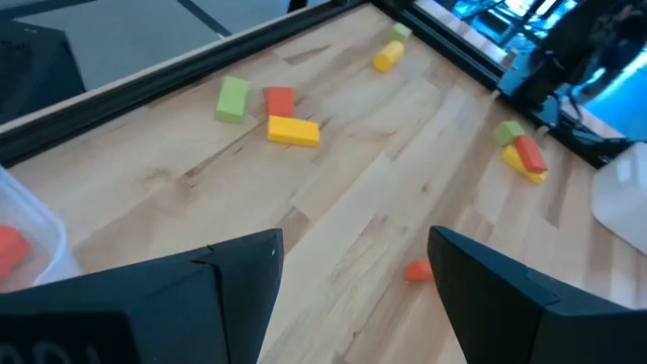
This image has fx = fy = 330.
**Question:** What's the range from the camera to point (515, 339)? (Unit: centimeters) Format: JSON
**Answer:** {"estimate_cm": 6.5}

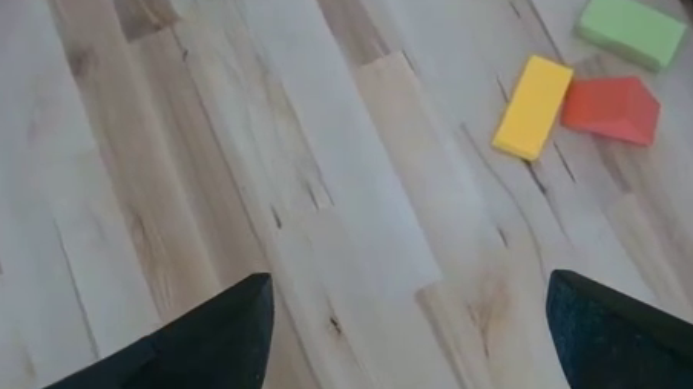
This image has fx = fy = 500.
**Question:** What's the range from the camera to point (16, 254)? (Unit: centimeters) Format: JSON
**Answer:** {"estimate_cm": 33.3}

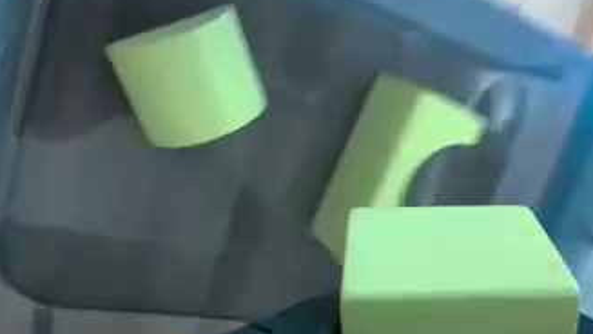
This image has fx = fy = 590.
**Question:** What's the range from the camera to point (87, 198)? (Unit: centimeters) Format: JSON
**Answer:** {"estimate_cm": 18.3}

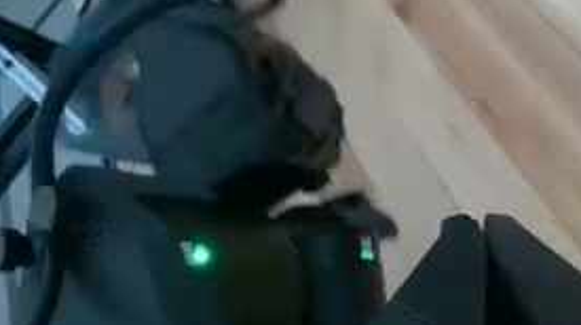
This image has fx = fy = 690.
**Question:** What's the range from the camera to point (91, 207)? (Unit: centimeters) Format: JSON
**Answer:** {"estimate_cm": 21.7}

